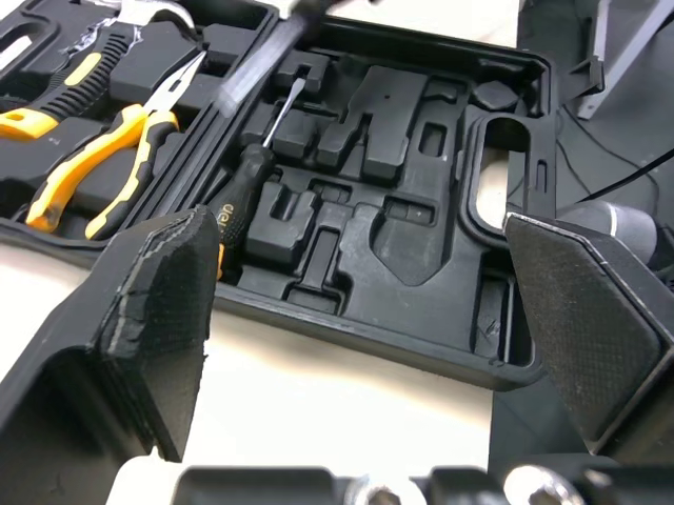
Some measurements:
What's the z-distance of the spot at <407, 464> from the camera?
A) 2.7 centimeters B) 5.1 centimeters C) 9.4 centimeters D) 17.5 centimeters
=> D
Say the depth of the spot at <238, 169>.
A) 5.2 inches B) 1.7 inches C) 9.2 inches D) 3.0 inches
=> C
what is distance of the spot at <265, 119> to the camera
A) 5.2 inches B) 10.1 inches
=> B
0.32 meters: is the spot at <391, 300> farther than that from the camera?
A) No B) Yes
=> A
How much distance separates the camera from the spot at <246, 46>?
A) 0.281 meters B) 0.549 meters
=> A
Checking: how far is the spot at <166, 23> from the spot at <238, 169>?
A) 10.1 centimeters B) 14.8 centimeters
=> B
